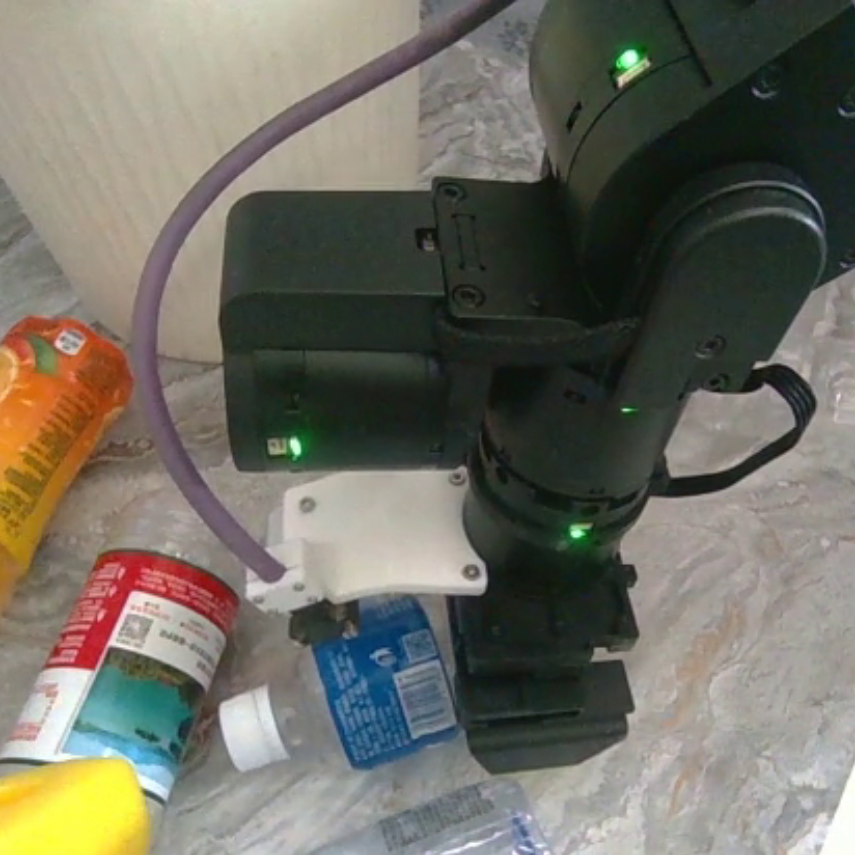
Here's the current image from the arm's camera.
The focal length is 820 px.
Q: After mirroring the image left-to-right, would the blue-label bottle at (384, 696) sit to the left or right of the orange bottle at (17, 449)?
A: Left.
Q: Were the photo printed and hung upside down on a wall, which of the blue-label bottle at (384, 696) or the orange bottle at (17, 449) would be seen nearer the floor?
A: The orange bottle.
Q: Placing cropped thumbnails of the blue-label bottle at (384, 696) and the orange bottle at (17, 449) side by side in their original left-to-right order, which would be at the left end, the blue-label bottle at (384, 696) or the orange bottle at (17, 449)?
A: The orange bottle.
